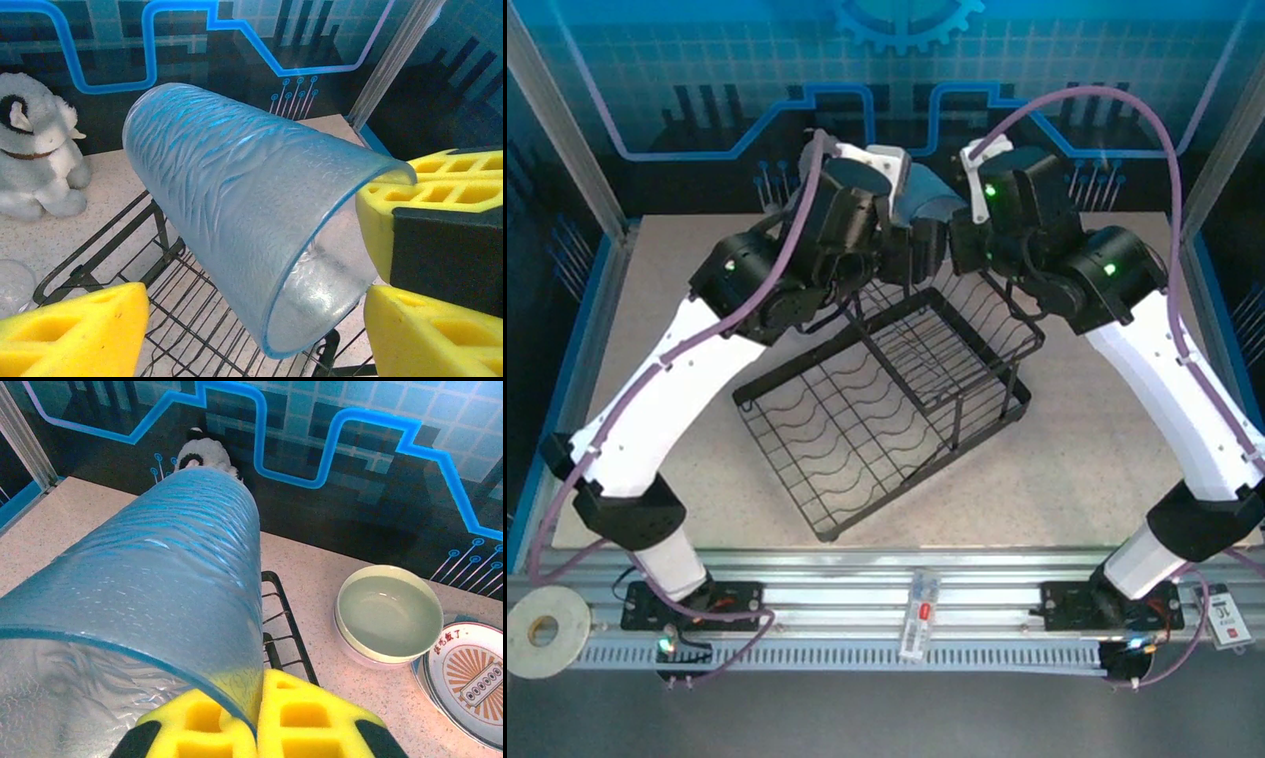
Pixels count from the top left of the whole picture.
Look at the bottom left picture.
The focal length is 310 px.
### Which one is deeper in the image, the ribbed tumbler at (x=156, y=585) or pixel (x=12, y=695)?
pixel (x=12, y=695)

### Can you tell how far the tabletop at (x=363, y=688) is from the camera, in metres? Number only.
0.496

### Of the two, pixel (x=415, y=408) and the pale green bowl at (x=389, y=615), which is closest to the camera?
pixel (x=415, y=408)

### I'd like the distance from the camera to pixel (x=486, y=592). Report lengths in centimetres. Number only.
59.9

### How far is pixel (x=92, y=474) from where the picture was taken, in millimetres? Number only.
728

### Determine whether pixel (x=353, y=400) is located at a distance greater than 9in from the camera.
yes

